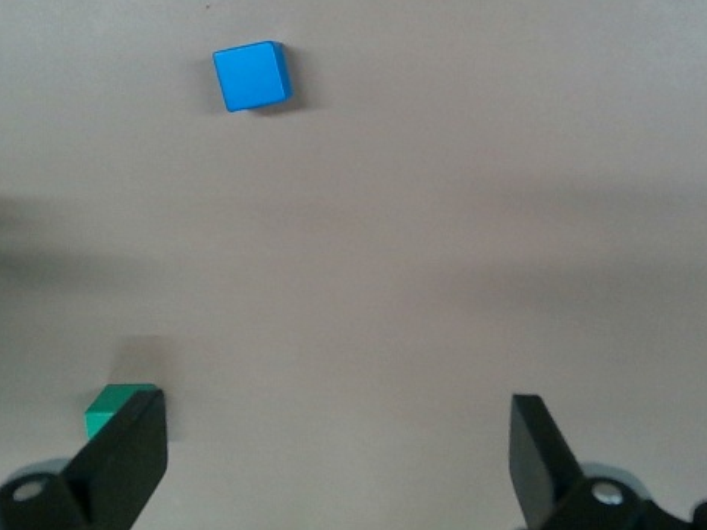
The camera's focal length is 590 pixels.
<question>What would you say the width of the bright blue matte cube at (252, 72) is? Tell me briefly.</question>
<answer>I'd say 54 mm.</answer>
